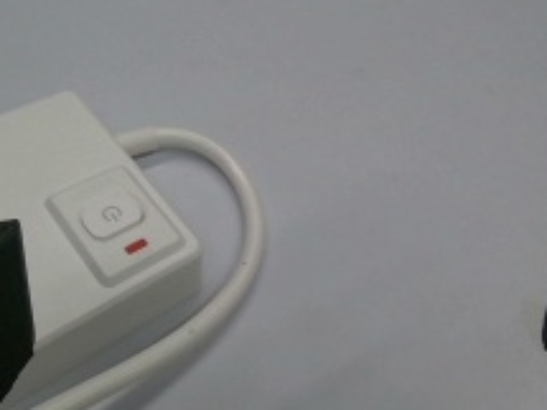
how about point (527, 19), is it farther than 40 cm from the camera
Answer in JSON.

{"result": false}

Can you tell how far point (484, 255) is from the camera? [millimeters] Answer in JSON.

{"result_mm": 219}

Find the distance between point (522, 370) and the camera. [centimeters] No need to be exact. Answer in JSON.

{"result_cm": 19}

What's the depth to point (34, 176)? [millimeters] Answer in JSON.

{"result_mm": 175}

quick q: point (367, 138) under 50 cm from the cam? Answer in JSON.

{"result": true}

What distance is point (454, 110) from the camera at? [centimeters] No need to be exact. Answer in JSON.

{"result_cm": 27}

